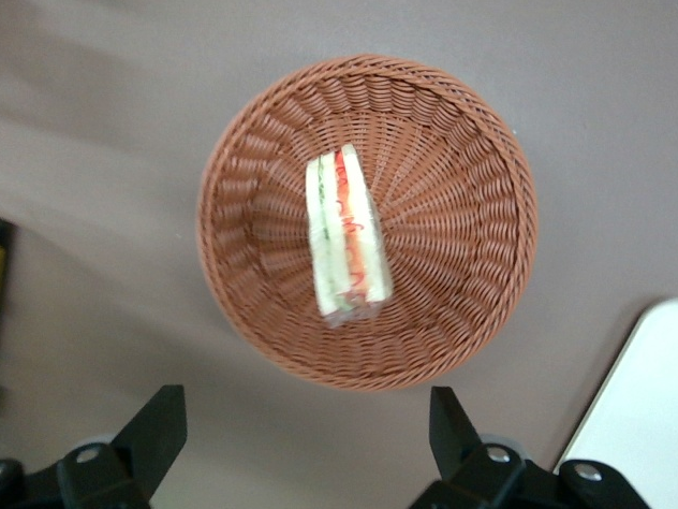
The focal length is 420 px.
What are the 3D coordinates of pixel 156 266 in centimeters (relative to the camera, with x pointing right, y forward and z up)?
(-19.4, 44.0, -1.3)

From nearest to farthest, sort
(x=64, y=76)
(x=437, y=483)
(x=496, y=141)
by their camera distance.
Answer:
1. (x=437, y=483)
2. (x=496, y=141)
3. (x=64, y=76)

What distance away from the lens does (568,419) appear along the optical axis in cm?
44.1

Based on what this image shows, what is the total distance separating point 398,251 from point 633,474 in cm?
36.0

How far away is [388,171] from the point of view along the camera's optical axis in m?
0.38

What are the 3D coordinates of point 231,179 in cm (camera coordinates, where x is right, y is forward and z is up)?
(-9.6, 37.2, 6.6)

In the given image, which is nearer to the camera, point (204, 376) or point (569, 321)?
point (569, 321)

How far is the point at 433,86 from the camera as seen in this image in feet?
1.06

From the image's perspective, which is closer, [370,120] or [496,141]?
[496,141]

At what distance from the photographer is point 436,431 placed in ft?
0.44

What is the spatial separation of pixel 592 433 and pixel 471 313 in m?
0.21

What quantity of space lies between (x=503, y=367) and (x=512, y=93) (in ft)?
0.89

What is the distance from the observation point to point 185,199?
0.42 m

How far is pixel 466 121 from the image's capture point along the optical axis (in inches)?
13.33

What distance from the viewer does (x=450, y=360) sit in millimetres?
378

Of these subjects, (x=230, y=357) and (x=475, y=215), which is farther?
(x=230, y=357)

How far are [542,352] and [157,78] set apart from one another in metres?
0.47

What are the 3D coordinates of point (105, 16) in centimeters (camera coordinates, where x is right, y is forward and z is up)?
(-21.5, 38.6, 21.9)

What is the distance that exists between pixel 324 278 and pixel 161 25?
0.29 metres

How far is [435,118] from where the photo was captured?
359mm

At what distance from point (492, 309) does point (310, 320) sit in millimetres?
177

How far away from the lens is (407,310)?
41.6cm

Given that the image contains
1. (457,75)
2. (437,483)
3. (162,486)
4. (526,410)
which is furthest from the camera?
(162,486)
